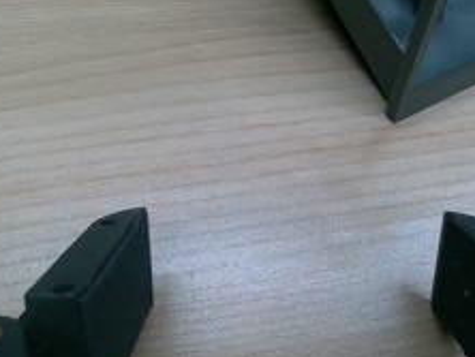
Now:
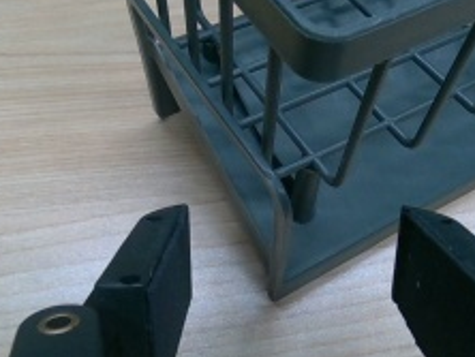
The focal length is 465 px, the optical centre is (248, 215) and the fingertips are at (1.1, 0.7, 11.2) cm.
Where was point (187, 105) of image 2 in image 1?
out of view
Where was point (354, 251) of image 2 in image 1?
out of view
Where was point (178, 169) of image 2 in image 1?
[266, 3]
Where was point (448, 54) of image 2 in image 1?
out of view
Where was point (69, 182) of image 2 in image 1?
[143, 15]
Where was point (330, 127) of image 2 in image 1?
out of view
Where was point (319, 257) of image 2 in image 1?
[457, 61]
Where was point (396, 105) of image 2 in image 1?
out of view
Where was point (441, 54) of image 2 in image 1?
out of view
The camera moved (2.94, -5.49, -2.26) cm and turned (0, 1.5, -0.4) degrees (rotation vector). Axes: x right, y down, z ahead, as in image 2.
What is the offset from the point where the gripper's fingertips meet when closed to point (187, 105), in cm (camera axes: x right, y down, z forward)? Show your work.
Same point in image 1: out of view, so can't triangulate
Depth by eye ≈ 15.2 cm
Right of the camera = (x − centre x) × depth ÷ focal length = (187 − 248) × 15.2 ÷ 465 = -2.0 cm
Down from the camera = (y − centre y) × depth ÷ focal length = (105 − 215) × 15.2 ÷ 465 = -3.6 cm
Offset = (right, down, depth) − fingertips = (-2.0, -3.6, 15.2) − (1.1, 0.7, 11.2) = (-3.1, -4.3, 4.0) cm
Between the fingers? no
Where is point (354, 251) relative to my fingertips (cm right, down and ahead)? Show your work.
Same point in image 1: out of view, so can't triangulate
Depth by eye ≈ 15.5 cm
Right of the camera = (x − centre x) × depth ÷ focal length = (354 − 248) × 15.5 ÷ 465 = 3.5 cm
Down from the camera = (y − centre y) × depth ÷ focal length = (251 − 215) × 15.5 ÷ 465 = 1.2 cm
Offset = (right, down, depth) − fingertips = (3.5, 1.2, 15.5) − (1.1, 0.7, 11.2) = (2.4, 0.5, 4.3) cm
Between the fingers? no
